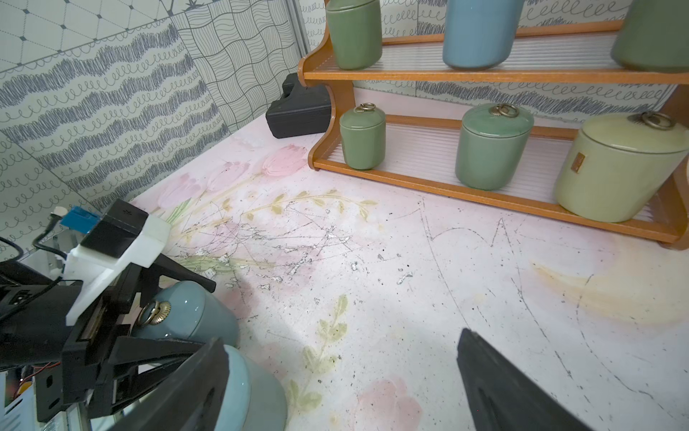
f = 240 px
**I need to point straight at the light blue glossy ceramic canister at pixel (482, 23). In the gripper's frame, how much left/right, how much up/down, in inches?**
In the end effector's frame, pointing the fingers straight at the light blue glossy ceramic canister at pixel (482, 23) calls for a shift of 5.6 inches to the right and 5.4 inches up.

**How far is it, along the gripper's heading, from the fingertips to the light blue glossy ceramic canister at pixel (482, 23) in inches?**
About 9.5 inches, forward only.

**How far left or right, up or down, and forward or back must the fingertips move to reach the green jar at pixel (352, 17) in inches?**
I'd say 0.5 inches to the right, 6.2 inches up and 12.8 inches forward.

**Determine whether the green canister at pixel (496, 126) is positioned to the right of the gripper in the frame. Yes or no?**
Yes

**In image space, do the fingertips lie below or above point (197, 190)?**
In the photo, the fingertips are below point (197, 190).

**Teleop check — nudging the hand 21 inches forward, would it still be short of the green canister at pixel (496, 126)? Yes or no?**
No

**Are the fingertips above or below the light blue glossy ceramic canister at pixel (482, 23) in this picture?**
In the picture, the fingertips are below the light blue glossy ceramic canister at pixel (482, 23).

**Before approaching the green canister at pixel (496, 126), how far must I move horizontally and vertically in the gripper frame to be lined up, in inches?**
The sideways and vertical offset from the gripper's axis to the green canister at pixel (496, 126) is 7.3 inches to the right and 1.7 inches up.

